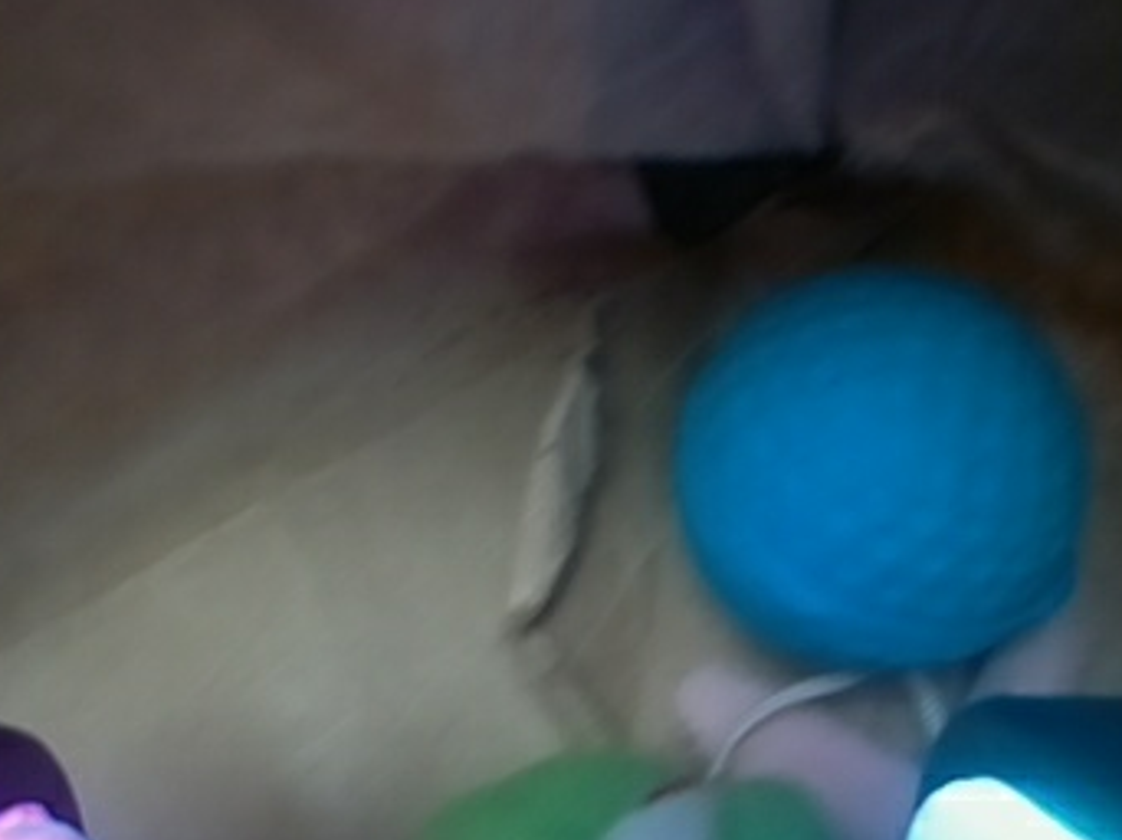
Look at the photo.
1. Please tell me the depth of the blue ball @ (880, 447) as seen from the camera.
~3.9 inches
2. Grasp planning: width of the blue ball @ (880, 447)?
~1.5 inches
